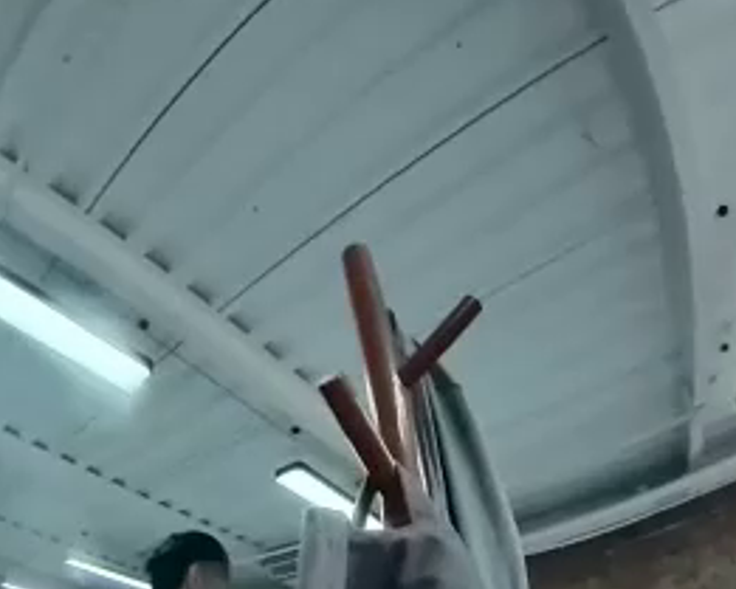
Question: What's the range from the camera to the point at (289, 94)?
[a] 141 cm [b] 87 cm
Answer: a

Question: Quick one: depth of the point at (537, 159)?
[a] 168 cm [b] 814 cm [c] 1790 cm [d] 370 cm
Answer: a

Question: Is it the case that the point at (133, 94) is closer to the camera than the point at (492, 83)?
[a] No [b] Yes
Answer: b

